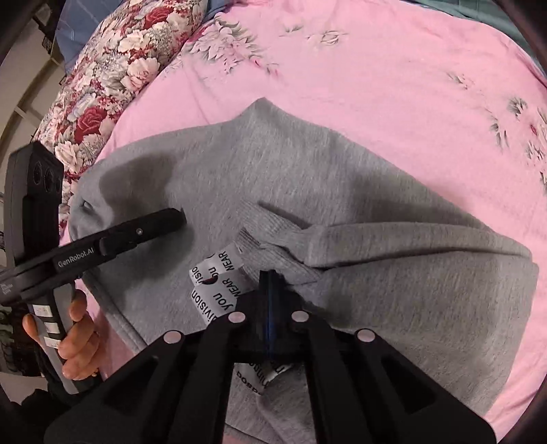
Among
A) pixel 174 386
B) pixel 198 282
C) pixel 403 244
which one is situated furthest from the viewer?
pixel 198 282

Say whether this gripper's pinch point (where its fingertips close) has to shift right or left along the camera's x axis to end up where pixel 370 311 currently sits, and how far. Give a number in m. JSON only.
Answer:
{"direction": "right", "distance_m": 0.052}

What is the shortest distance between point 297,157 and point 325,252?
0.07 m

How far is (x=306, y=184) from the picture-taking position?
13.3 cm

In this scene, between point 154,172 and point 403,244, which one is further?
point 154,172

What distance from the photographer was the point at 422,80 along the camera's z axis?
0.14 meters

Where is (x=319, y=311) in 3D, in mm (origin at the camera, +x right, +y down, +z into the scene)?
(27, 49, 107)

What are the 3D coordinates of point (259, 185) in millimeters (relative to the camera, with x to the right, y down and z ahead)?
(-8, -26, 144)

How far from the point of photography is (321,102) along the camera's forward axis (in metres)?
0.17

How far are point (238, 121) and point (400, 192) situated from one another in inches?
5.34

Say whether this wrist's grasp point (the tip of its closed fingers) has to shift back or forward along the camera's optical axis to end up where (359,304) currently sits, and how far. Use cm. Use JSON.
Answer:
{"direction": "back", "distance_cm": 2.9}

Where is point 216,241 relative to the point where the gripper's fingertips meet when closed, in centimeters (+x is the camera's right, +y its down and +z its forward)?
(-3.9, -2.4, 1.4)

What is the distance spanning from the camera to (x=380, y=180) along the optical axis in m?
0.11

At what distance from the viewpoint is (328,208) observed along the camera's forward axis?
0.414ft

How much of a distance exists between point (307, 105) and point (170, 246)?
174mm

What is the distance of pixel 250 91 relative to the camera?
201 millimetres

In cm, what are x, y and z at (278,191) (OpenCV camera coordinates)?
(0.5, -2.1, 13.9)

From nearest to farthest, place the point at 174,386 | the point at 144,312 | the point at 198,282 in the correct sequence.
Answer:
1. the point at 174,386
2. the point at 198,282
3. the point at 144,312

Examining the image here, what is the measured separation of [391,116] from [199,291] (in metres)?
0.20

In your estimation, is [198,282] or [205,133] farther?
[205,133]

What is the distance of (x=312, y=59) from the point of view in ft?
0.61

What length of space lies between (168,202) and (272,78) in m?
0.17

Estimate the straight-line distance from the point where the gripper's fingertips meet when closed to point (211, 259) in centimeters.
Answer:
4.1

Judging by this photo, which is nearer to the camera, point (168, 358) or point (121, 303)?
point (168, 358)

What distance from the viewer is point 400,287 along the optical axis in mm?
93

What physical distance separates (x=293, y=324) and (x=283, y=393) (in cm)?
5.6

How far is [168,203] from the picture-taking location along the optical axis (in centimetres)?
16.6
